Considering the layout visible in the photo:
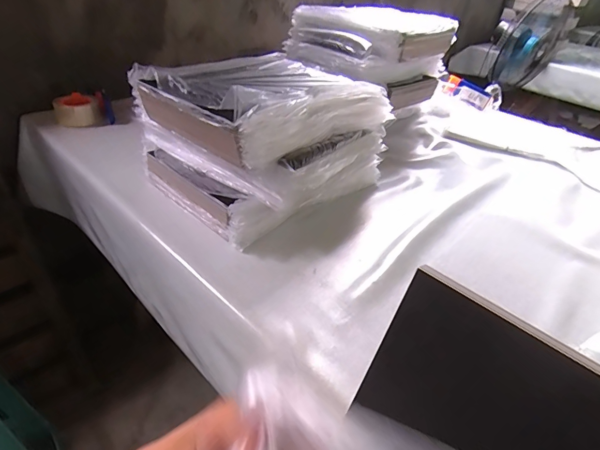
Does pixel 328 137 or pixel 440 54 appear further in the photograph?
pixel 440 54

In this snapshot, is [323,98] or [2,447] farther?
[2,447]

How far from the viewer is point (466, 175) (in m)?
0.91

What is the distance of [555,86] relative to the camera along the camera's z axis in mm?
2026

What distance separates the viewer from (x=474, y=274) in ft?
2.06

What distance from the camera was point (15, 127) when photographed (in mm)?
969

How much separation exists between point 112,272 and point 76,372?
310 mm

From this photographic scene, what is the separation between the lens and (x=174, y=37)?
4.127ft

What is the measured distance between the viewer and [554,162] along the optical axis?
98.1 cm

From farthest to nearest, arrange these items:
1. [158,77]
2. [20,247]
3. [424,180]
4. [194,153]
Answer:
[20,247]
[424,180]
[194,153]
[158,77]

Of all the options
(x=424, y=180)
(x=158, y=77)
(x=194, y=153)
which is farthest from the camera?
(x=424, y=180)

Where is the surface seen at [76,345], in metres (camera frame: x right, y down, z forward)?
(-0.671, 0.361, 1.158)

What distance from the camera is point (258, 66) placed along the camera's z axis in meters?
0.81

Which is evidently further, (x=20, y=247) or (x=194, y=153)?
(x=20, y=247)

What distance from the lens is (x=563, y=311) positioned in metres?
0.57

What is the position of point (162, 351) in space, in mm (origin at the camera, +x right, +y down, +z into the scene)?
(-445, 407, 1245)

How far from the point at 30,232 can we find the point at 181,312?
2.293ft

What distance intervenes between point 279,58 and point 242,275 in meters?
0.54

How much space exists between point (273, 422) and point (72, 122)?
989 millimetres

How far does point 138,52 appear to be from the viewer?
1190 millimetres

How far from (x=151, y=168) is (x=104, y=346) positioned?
742mm

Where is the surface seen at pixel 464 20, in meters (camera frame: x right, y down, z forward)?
(1.019, -1.268, 2.384)

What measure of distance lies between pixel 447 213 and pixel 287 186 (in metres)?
0.37
